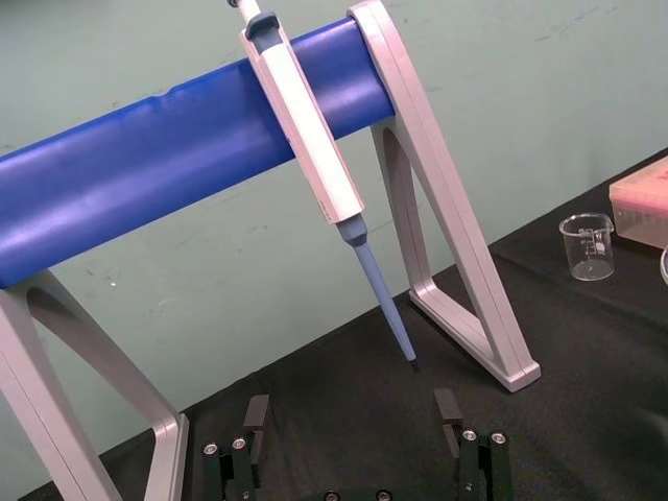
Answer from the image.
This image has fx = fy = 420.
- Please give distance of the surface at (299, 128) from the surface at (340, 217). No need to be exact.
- From the surface at (299, 128) to the surface at (340, 217) it is 52mm.
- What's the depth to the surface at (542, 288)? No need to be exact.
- Seen from the camera, the surface at (542, 288) lies at a depth of 360mm.
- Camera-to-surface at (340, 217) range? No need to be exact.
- Along the camera's viewing axis, the surface at (340, 217) is 219mm out.
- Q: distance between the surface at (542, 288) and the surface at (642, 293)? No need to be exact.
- The estimated distance from the surface at (642, 293) to the surface at (542, 288) is 74mm.
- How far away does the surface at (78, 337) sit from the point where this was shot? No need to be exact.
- Relative to the camera, the surface at (78, 337) sits at a depth of 321mm.
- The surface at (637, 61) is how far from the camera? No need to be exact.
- The surface at (637, 61) is at a depth of 817mm.
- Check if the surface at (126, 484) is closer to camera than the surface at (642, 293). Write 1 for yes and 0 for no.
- 0
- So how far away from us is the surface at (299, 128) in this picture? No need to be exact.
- In this image, the depth of the surface at (299, 128) is roughly 220mm.
